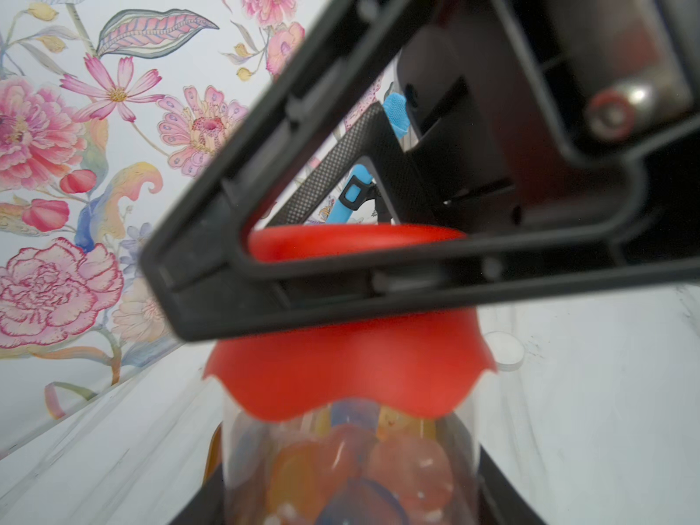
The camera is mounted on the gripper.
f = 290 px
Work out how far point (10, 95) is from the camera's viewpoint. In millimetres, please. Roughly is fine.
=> Roughly 341 millimeters.
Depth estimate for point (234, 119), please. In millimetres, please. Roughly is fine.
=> About 509 millimeters.
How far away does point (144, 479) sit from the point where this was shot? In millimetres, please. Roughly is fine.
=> Depth: 350 millimeters.
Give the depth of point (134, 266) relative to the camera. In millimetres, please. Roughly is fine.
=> Roughly 464 millimeters.
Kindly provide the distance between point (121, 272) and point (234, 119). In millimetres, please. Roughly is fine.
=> About 292 millimeters.
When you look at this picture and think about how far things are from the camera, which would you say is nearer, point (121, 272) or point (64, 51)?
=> Point (64, 51) is in front.
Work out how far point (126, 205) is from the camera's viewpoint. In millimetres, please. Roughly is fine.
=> Its depth is about 438 millimeters.
